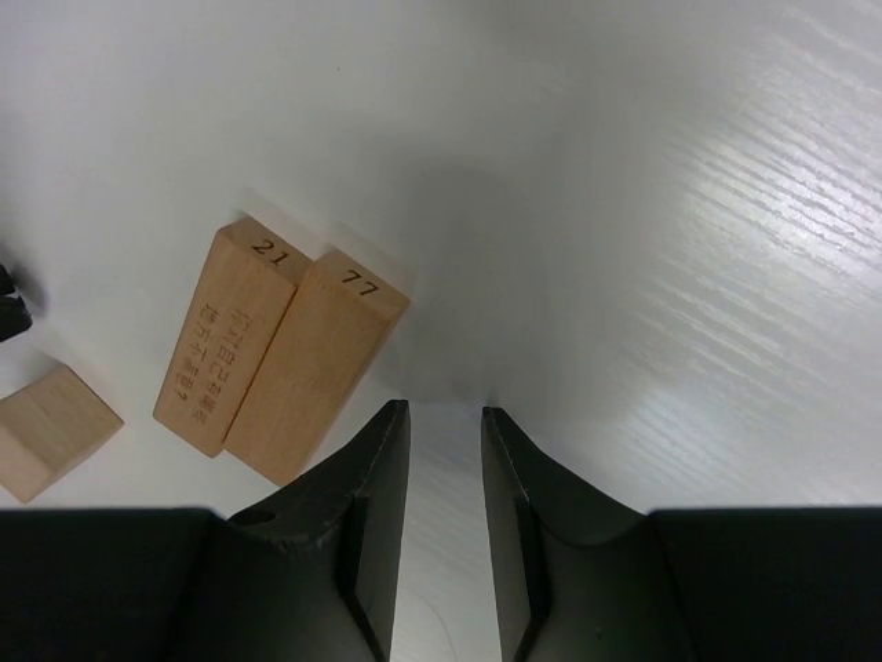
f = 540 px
**If the gripper was sweeping rightward in the camera view to line up with the tan cube near (x=57, y=421) and stopped now, which describes its error, overshot or stopped short?**
Overshot.

**If this photo were printed on thin paper, held up to a light and viewed from the back, on which side would the tan cube near (x=57, y=421) be: right or left?**
Right.

**The light tan wood block near (x=252, y=272) would fall on which page of a book spread, left or right, if the image is printed mirrored?**
Right.

**If the light tan wood block near (x=252, y=272) were pushed sideways toward the image's middle, would it go left or right?**
Right.

**With pixel rows counted downward from the top edge, which has the smaller row number, the tan cube near (x=57, y=421) or the light tan wood block near (x=252, y=272)?**
The light tan wood block.

